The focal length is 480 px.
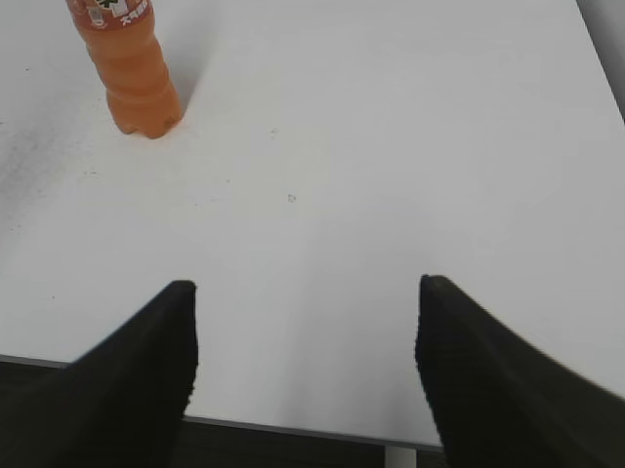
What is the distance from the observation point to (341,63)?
0.56 metres

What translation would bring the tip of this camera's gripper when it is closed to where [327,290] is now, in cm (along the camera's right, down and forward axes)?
(1.1, 3.4, 26.2)

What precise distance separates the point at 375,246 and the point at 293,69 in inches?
9.76

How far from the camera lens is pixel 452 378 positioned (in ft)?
0.32

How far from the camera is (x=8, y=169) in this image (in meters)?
0.44

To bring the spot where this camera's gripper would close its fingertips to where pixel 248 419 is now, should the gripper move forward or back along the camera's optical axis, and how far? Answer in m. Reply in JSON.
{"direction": "forward", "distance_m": 0.203}

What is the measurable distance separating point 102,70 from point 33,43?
214 millimetres

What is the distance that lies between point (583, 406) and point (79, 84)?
558 mm

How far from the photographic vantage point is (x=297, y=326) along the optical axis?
1.197ft

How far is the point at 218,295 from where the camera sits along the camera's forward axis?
377 mm

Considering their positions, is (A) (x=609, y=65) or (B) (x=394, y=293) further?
(A) (x=609, y=65)

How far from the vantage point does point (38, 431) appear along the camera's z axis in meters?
0.06

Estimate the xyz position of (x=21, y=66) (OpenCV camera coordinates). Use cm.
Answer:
(-32.0, -16.3, 52.8)

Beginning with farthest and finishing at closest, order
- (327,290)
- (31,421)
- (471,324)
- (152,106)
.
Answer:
(152,106) > (327,290) > (471,324) > (31,421)

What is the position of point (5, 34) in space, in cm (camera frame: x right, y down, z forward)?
(-36.0, -21.1, 56.1)

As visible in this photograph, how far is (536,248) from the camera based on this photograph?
1.361 feet

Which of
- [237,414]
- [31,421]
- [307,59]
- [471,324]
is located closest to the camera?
[31,421]

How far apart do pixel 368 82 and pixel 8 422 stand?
515 millimetres

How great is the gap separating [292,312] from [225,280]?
6.1 cm

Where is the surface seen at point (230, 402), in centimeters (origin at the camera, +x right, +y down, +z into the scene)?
(-5.8, 12.8, 33.1)

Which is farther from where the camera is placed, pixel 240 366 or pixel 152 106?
pixel 152 106

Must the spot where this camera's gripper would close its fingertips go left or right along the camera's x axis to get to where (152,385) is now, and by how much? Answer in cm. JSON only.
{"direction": "left", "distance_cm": 2.9}

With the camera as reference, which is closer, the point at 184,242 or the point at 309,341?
the point at 309,341

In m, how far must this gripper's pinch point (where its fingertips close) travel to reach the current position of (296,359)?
0.24

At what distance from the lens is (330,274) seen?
0.39m

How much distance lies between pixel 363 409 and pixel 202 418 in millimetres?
111

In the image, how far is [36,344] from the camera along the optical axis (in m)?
0.35
